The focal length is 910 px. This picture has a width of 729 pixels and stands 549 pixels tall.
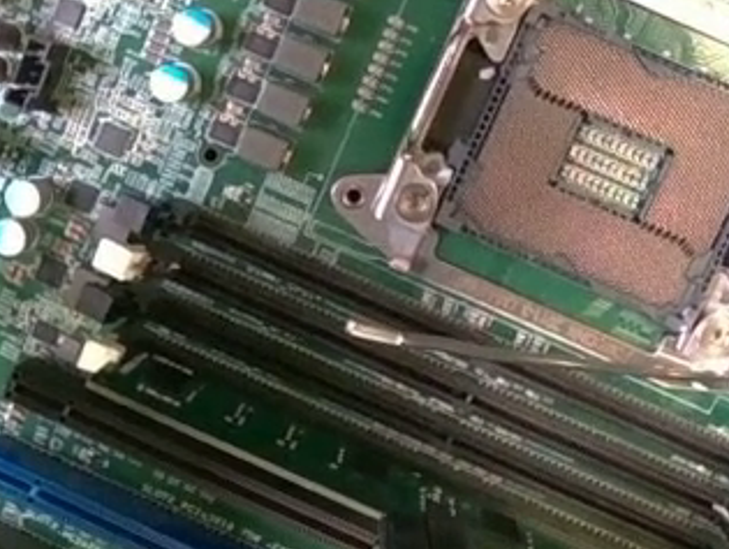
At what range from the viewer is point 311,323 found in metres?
0.200

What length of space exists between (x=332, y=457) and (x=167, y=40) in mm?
95

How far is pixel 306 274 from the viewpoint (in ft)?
0.646

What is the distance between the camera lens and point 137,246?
190mm

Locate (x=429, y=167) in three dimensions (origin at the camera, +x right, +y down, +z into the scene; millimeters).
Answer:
(14, -23, 194)

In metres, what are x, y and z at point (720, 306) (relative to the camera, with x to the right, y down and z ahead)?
(0.076, 0.007, 0.196)

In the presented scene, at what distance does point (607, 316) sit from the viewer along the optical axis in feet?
0.656

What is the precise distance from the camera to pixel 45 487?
20.5 centimetres

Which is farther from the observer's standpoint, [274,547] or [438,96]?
[274,547]

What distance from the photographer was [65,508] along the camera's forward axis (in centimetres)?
20.6

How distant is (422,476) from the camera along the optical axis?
20.4 centimetres

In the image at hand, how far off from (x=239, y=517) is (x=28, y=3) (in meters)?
0.126

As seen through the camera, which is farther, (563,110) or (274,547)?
(274,547)

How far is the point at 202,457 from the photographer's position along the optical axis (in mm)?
199

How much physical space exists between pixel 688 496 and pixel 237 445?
100 millimetres

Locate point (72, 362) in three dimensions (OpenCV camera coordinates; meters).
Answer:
(-0.066, 0.020, 0.208)

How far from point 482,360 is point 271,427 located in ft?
0.154

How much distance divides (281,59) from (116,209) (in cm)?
4.6

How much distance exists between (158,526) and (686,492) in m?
0.116

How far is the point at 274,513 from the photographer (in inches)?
8.21
